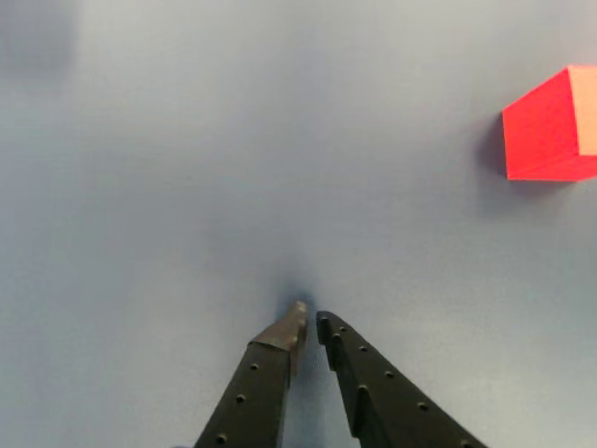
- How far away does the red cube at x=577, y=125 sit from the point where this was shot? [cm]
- 12.8 cm
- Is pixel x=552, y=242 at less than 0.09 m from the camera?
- Nope
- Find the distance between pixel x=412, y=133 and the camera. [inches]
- 6.6 in
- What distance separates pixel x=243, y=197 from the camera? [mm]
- 163 mm
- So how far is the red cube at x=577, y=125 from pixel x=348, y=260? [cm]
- 8.4 cm
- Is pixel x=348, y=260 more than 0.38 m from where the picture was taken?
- Nope
